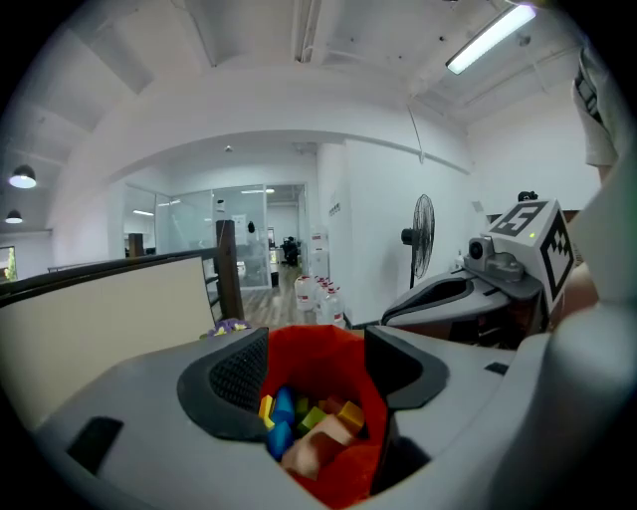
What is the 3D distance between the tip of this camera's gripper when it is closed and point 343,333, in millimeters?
79

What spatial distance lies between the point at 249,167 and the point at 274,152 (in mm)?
641

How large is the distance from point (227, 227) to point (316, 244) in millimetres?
1525

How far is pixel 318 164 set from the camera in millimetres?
2923

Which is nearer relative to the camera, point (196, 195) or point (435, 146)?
point (435, 146)

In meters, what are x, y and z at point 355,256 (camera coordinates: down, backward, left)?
(0.021, -1.500, -0.368)

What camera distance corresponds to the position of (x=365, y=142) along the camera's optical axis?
1.40 m

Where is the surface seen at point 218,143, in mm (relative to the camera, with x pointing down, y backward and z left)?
(-1211, -1239, 1106)

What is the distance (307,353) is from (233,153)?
12.906 feet

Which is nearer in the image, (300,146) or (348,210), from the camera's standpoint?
(348,210)

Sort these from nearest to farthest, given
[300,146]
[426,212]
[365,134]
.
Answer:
[426,212] < [365,134] < [300,146]

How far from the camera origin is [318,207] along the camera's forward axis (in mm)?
3212

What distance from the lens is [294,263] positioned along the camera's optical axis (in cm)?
420.2

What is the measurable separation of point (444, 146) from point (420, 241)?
1736 mm

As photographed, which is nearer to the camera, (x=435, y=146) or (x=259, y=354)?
(x=259, y=354)

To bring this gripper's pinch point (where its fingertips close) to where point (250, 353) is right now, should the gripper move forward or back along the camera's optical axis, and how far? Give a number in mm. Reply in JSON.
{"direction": "back", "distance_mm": 46}

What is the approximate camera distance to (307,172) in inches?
121.85

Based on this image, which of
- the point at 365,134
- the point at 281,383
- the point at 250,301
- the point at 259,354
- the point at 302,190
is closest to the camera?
the point at 259,354

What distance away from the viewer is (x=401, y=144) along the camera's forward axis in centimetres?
141.6

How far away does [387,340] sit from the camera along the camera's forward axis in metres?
0.07

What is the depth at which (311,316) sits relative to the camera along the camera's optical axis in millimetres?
2031

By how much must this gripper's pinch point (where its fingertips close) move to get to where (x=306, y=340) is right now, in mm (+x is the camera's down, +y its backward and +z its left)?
(59, -71, 26)

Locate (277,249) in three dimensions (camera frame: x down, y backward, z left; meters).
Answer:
(-0.134, -4.010, 1.157)

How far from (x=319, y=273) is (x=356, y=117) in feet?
7.61

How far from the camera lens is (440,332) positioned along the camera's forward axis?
0.09 meters

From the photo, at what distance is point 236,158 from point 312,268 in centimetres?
290.2

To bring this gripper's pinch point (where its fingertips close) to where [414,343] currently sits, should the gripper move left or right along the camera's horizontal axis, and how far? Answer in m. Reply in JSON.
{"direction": "right", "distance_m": 0.036}
